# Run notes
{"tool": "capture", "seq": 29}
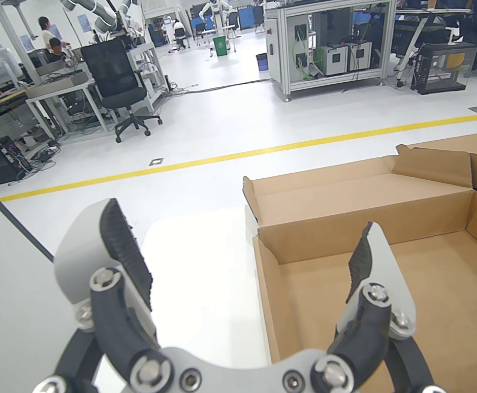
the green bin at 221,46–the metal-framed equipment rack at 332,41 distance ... 11.4 feet
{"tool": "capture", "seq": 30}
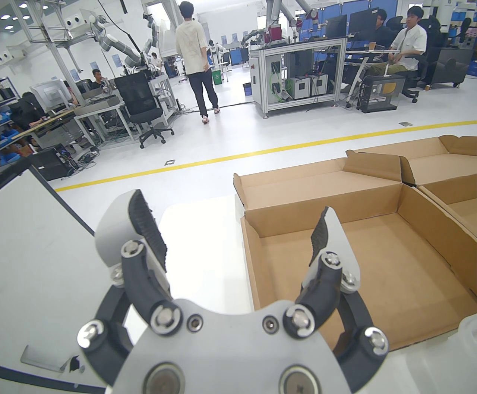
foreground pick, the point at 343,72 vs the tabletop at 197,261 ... the tabletop at 197,261
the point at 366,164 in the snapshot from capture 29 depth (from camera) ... 1.8 feet
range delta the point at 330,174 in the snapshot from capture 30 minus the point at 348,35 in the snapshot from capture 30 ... -5.8 feet
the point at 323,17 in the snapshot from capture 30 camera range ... 8.7 feet
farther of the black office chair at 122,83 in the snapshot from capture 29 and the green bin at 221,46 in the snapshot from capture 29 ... the green bin
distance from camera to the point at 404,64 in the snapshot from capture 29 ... 8.8 feet
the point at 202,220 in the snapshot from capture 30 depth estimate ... 1.5 feet
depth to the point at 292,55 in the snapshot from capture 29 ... 9.2 feet
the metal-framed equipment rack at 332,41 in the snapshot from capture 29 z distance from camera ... 9.5 feet
